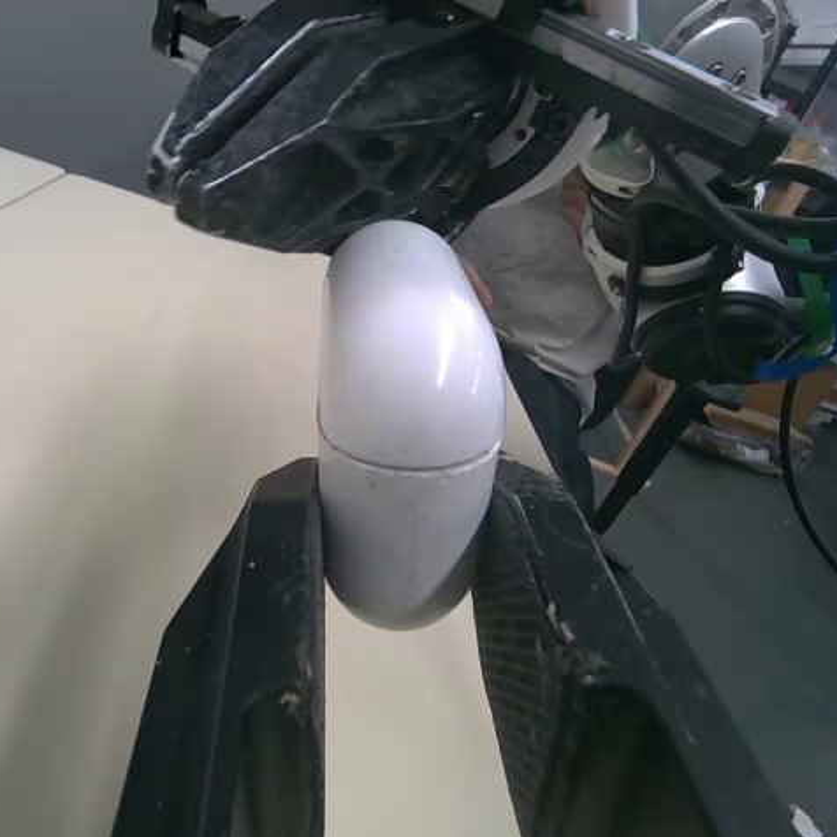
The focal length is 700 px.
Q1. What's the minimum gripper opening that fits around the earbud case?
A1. Width-wise, the earbud case comes in at 2.1 cm.

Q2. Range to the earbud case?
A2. The distance from the camera to the earbud case is 7.2 cm.

